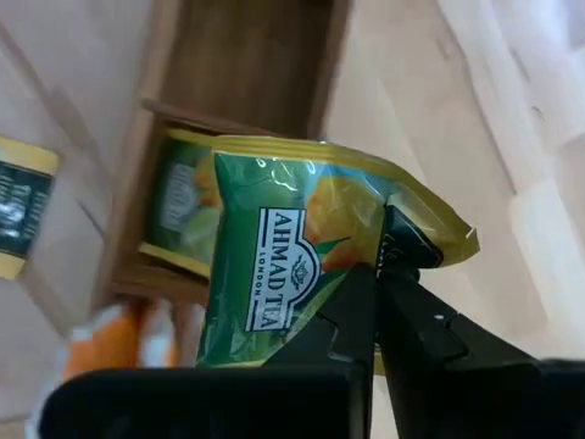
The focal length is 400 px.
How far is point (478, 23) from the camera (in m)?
0.247
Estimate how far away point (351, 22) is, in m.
0.225
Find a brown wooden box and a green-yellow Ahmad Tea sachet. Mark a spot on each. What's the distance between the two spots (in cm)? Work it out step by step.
Brown wooden box: at (241, 56), depth ≈ 20.5 cm
Green-yellow Ahmad Tea sachet: at (326, 206), depth ≈ 9.9 cm
Gap across the image ≈ 9.4 cm
Depth gap = 20.5 − 9.9 = 10.6 cm
Straight-line distance = √(gap across the image² + depth gap²) = √(9.4² + 10.6²) = 14.2 cm
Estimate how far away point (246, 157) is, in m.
0.094
